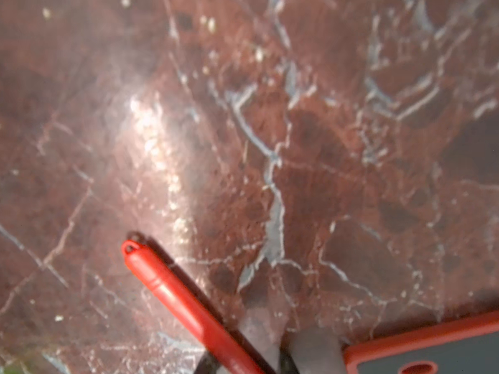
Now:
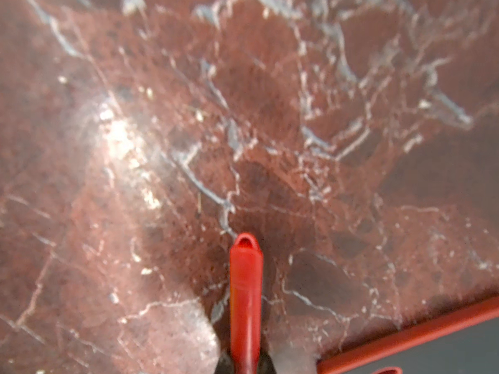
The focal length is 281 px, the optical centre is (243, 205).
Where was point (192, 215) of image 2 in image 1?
[236, 164]
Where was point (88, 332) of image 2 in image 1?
[113, 280]
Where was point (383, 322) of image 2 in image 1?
[422, 311]
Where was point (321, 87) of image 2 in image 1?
[393, 34]
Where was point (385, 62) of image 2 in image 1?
[467, 12]
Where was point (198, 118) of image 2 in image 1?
[258, 57]
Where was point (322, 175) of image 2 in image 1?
[380, 135]
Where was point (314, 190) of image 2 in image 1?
[369, 151]
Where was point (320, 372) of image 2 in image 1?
[346, 358]
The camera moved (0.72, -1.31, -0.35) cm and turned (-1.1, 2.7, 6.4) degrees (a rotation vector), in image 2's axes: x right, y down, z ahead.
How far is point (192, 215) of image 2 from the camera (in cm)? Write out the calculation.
Match in image 1: (236, 164)
Lens distortion: small
Without the rotation = (236, 164) rotated by (1.1, -2.7, -6.4) degrees = (218, 160)
Disparity in y = 160 − 215 = -55 px
Pixels from centre = 160 − 205 = -45 px
Depth = (focal length × move down − pixels from centre × move ahead) / disparity = (281 × (-1.31) − (-45) × (-0.35)) / (-55) = (-368.11 − 15.75) / (-55) = -383.86 / (-55) = 7.0 cm
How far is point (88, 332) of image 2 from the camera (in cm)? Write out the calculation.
Match in image 1: (113, 280)
Lens distortion: small, but non-square pixels can throw off triangulation
Depth ≈ 9.0 cm
